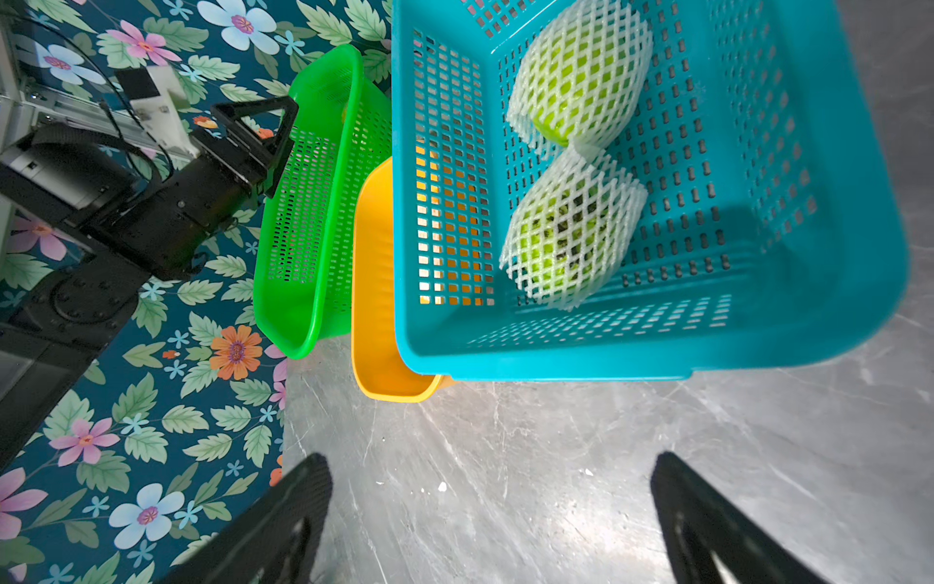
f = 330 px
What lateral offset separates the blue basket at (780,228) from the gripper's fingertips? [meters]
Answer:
0.147 meters right
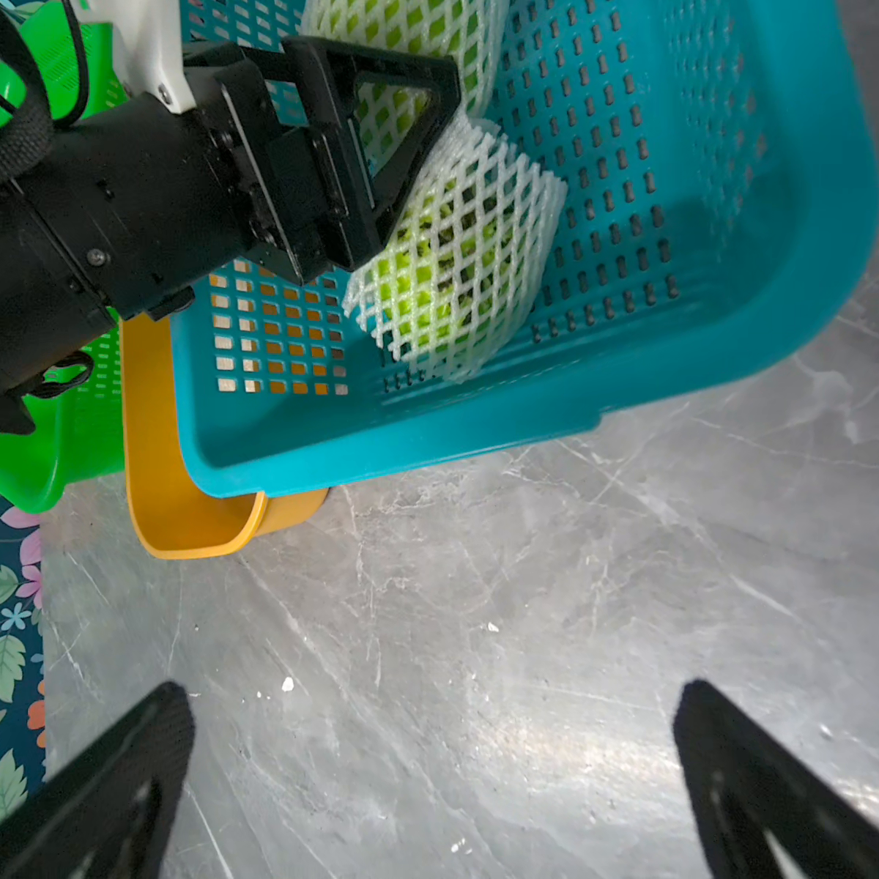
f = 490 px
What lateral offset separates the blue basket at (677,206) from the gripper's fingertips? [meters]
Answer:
0.108 meters right
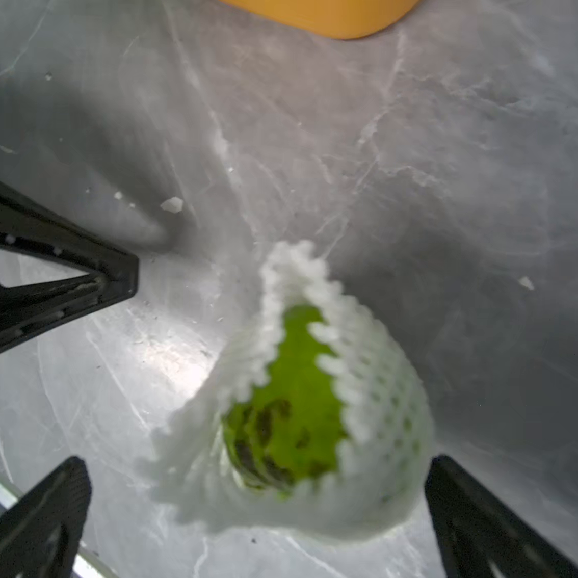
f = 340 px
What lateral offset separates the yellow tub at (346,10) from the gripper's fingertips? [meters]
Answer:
0.041 meters right
